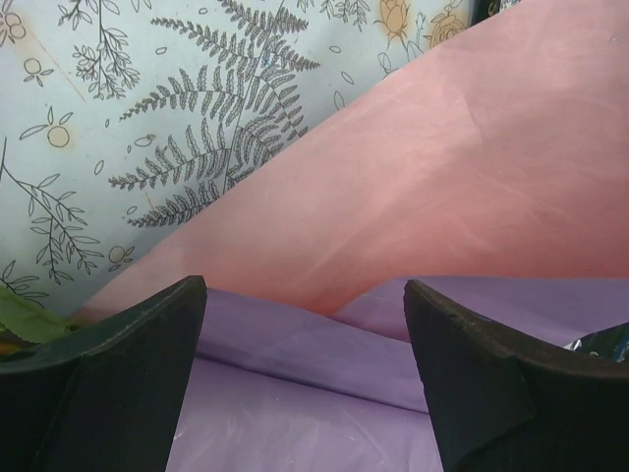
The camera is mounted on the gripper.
Less than 400 millimeters between the lens and the point at x=255, y=158? Answer yes or no.
=> yes
What distance separates the point at x=224, y=220 from the point at x=257, y=285?
=> roughly 39 millimeters
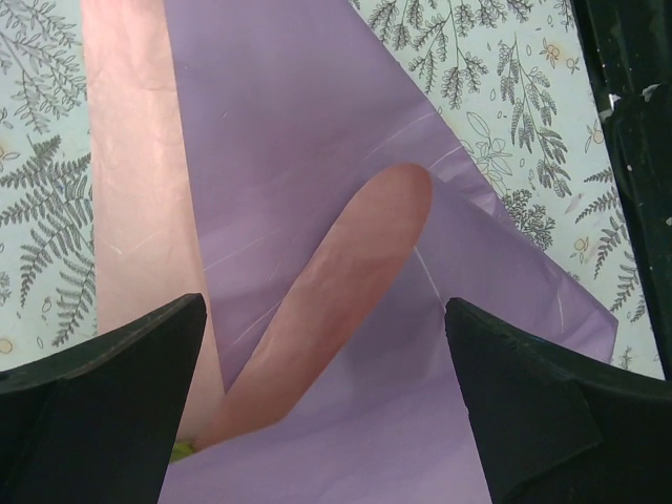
Less than 300 millimeters between the lens and the point at x=76, y=81? Answer yes or no.
=> yes
What distance separates the point at x=479, y=139 from the point at x=266, y=329?
=> roughly 177 millimeters
